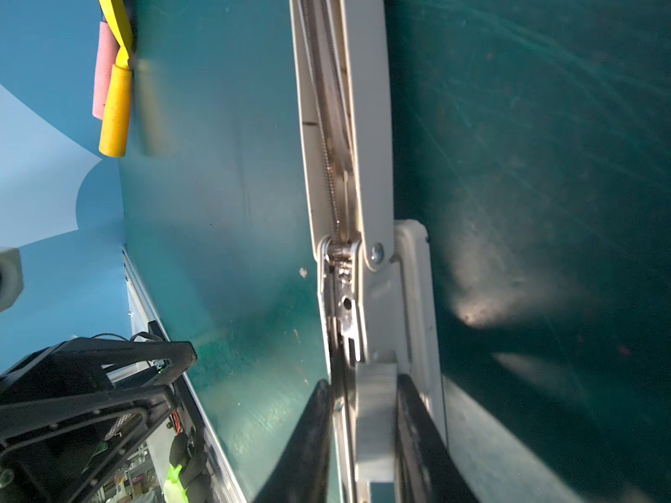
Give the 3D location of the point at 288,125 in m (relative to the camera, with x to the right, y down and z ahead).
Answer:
(-0.023, -0.059, 0.139)

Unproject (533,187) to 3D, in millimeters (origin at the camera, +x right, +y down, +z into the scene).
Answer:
(52, -16, 69)

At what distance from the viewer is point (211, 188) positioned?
0.224 metres

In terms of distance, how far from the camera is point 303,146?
9.2 centimetres

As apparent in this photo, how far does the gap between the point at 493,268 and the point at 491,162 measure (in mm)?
29

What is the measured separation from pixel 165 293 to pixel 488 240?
1.389 feet

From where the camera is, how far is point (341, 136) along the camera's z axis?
8.9cm

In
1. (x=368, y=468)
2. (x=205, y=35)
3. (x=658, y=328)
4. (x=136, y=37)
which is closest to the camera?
(x=658, y=328)

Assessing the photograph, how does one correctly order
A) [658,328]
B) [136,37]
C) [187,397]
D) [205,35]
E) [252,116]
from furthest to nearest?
[187,397] > [136,37] > [205,35] > [252,116] > [658,328]

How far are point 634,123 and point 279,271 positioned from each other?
0.514ft

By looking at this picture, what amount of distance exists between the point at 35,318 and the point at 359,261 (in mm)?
776

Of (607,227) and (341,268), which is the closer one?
(607,227)

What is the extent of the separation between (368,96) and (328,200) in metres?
0.033

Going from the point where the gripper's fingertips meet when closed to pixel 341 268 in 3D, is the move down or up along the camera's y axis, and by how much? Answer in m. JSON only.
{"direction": "up", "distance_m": 0.039}

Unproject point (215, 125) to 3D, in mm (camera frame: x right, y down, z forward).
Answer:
(-83, -83, 199)

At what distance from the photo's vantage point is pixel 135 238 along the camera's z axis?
1.626 ft

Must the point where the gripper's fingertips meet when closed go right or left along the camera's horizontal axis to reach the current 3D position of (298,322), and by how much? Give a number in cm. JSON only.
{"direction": "left", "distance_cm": 2.7}

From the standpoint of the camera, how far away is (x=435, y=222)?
0.300 feet

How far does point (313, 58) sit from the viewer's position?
8.5 centimetres

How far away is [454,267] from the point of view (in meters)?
0.090

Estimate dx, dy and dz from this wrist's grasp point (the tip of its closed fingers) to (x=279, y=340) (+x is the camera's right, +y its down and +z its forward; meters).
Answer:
(-0.042, 0.009, 0.091)

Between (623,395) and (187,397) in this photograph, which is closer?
(623,395)

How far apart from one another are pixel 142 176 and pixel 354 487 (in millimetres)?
419

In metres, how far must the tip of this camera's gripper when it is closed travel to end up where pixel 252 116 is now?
0.144

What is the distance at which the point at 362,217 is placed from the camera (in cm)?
8.0

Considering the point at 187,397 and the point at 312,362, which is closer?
the point at 312,362

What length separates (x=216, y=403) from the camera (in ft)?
1.040
